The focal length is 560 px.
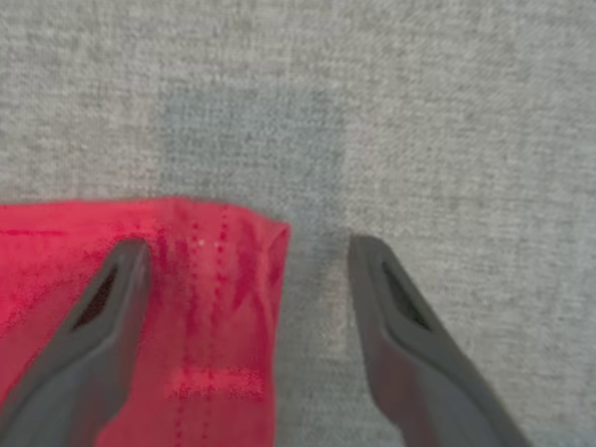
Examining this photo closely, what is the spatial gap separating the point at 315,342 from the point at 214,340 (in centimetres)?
1.9

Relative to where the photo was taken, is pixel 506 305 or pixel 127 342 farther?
pixel 506 305

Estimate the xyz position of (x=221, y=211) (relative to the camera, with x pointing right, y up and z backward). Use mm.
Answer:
(-14, 2, -99)

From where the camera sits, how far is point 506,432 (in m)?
0.070

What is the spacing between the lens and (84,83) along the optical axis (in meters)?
0.093

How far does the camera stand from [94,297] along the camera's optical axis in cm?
8.5

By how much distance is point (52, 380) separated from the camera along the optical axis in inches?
2.80

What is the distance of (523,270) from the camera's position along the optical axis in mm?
114

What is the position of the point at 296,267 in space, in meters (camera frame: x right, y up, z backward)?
(-0.001, -0.008, -0.104)

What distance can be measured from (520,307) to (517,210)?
1.9 centimetres

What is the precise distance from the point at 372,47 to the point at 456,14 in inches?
0.67

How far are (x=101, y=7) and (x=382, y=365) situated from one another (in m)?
0.074

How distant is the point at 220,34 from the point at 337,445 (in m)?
0.079

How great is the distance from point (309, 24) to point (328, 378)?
65 millimetres

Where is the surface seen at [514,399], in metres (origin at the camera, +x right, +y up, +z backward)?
(0.042, -0.034, -0.117)

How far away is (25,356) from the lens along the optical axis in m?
0.095

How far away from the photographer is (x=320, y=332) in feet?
0.350

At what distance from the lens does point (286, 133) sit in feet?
0.333

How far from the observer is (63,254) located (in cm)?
9.5

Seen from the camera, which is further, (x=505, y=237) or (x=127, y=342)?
(x=505, y=237)
